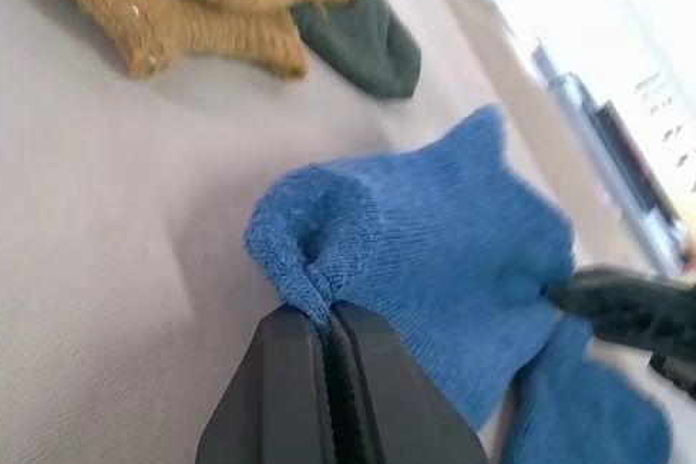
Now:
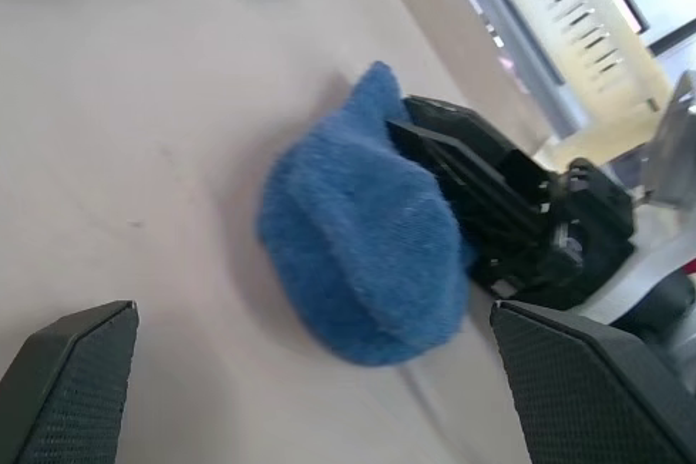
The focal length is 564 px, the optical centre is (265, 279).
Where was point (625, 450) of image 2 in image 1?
on the gripper
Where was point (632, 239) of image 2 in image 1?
out of view
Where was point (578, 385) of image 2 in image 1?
on the gripper
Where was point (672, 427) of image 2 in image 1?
on the gripper
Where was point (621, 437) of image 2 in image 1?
on the gripper
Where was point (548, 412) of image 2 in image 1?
on the gripper
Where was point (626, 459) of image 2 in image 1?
on the gripper
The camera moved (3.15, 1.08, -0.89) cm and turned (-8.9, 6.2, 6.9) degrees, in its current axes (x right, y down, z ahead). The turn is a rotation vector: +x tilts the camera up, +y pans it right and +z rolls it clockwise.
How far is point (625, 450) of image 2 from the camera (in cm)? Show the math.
In image 1: it moves with the camera, so can't triangulate
Depth by eye ≈ 6.5 cm
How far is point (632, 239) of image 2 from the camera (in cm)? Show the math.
In image 1: out of view, so can't triangulate
Depth by eye ≈ 20.4 cm
